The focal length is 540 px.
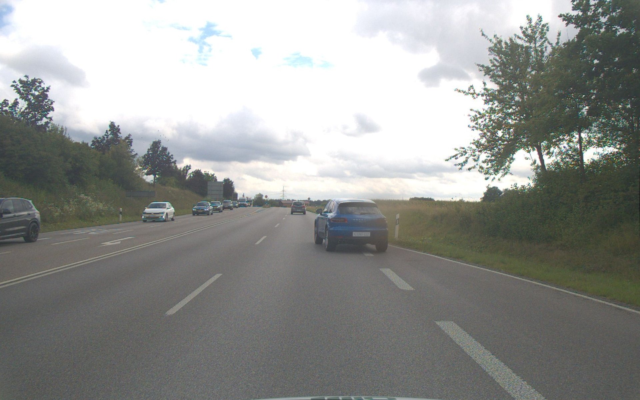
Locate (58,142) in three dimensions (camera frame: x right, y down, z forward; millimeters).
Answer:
(-21456, -4182, 43296)

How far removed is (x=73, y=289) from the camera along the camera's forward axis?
9.35 m

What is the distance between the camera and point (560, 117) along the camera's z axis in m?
17.9

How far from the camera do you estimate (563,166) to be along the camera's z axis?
2098 cm

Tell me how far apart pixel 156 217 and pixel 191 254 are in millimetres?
26121

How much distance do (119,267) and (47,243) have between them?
369 inches

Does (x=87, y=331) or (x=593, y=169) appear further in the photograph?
(x=593, y=169)

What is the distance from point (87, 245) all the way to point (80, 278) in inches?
346

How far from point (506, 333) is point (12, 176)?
38789 millimetres

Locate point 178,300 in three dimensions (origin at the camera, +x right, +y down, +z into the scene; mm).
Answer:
(-2257, 1514, 8275)

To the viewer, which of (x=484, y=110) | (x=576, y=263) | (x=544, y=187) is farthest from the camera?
(x=484, y=110)

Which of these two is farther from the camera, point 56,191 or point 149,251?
point 56,191

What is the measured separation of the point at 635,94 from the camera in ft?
55.5

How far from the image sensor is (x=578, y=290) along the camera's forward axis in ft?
32.0

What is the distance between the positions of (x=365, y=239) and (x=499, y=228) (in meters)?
7.04

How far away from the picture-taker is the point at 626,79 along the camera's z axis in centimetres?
1859

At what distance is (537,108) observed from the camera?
20.9 m

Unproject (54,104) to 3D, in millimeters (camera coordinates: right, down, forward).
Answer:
(-20863, -6795, 41502)

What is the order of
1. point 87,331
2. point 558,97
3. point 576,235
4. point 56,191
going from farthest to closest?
point 56,191
point 558,97
point 576,235
point 87,331

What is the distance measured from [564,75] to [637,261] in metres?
7.26

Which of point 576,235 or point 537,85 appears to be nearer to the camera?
point 576,235

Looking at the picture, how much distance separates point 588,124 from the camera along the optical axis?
18506 millimetres

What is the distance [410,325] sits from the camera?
6.63 metres
